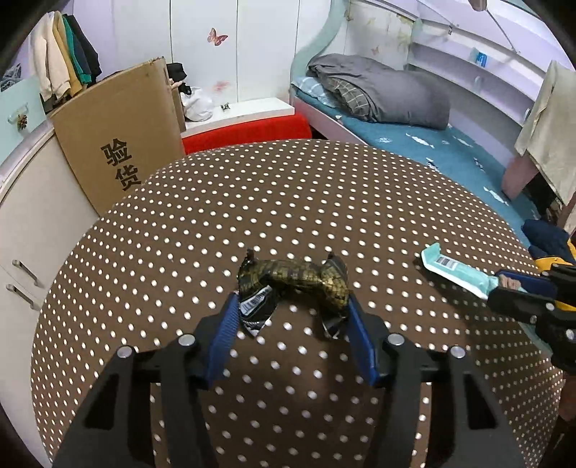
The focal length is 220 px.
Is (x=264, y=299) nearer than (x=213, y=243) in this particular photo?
Yes

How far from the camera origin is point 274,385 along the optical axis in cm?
9.8

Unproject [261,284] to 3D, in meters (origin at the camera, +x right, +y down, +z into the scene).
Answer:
(-0.014, 0.022, 0.110)

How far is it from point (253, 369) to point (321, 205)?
0.436 ft

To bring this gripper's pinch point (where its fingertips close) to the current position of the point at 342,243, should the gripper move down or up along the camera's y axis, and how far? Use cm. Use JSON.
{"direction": "up", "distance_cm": 3.2}

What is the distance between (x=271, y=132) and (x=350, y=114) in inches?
18.02

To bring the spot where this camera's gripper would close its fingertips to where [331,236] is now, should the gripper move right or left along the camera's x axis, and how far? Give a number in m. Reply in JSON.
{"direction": "right", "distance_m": 0.031}

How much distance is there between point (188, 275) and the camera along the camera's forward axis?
13.6 centimetres

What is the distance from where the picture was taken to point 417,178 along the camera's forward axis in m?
0.217

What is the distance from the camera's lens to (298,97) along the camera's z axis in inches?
50.00

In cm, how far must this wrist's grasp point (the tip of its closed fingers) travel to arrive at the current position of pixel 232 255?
4.9

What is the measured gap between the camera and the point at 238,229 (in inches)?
6.36

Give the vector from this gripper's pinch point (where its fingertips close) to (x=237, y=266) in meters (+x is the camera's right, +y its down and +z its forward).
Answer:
(-0.034, -0.018, 0.012)

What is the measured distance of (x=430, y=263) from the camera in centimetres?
13.8

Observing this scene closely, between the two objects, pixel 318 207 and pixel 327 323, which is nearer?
pixel 327 323

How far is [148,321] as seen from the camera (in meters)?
0.113

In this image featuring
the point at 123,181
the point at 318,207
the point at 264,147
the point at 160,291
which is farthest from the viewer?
the point at 123,181

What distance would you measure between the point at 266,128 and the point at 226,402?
1.273 metres

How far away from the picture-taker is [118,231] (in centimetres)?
15.6

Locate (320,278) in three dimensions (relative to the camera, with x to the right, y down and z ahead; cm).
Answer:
(1.5, 1.9, 10.7)

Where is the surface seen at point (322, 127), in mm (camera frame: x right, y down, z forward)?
(193, -653, 1159)

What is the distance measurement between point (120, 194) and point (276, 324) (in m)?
0.912

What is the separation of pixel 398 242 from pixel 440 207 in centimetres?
8.5

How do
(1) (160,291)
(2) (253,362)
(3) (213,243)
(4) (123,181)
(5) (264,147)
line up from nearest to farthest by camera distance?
(2) (253,362)
(1) (160,291)
(3) (213,243)
(5) (264,147)
(4) (123,181)

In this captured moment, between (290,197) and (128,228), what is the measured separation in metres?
0.149

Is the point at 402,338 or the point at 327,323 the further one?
the point at 327,323

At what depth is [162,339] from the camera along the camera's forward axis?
0.353ft
